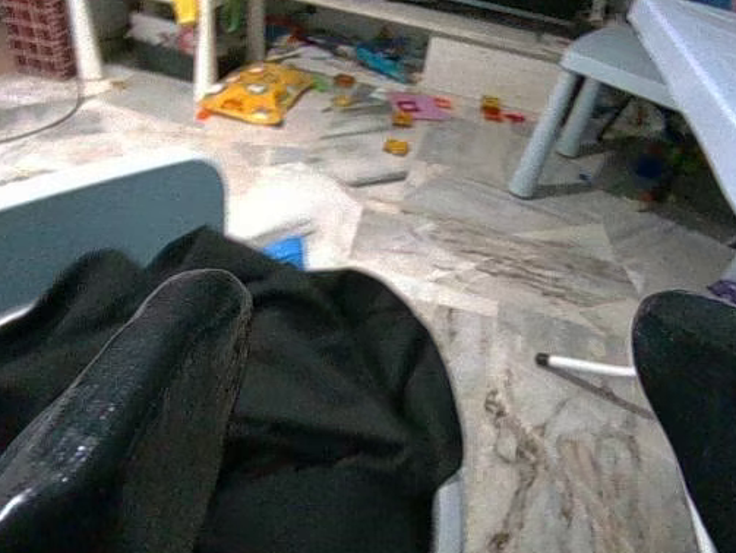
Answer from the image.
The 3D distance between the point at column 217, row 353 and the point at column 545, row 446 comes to 1046 millimetres.
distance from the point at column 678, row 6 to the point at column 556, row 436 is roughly 729 millimetres
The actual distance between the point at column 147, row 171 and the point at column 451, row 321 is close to 892 millimetres.
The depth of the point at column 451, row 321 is 1245 millimetres.
